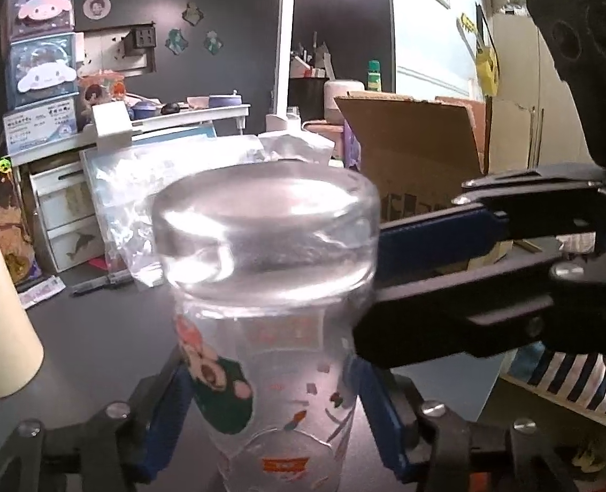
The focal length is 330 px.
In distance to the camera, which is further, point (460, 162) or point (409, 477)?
point (460, 162)

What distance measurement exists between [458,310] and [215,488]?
0.478ft

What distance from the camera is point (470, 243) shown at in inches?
4.02

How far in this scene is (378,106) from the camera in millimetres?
272

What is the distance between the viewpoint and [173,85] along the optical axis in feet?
1.671

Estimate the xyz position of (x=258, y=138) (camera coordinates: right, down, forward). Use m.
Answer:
(-0.059, -0.146, 0.424)

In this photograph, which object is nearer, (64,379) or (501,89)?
(64,379)

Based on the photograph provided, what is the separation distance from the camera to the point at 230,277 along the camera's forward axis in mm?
71

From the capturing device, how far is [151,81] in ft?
1.564

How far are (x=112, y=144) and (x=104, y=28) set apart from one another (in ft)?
0.993

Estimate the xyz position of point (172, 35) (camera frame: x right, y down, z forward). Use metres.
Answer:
(-0.226, -0.387, 0.471)

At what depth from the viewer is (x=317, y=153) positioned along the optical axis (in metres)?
0.436

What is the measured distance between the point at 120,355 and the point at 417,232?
8.69 inches

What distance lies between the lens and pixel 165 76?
49.3 cm

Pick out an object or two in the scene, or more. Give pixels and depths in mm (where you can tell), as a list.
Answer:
- clear glass cup [277, 327]
- dark table [106, 353]: 207 mm
- cardboard box [416, 155]: 291 mm

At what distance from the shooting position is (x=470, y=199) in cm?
11.2

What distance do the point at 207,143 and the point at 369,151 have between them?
0.198 meters

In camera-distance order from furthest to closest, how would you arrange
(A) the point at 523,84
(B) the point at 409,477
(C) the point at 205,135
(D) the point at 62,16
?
(A) the point at 523,84 → (C) the point at 205,135 → (D) the point at 62,16 → (B) the point at 409,477
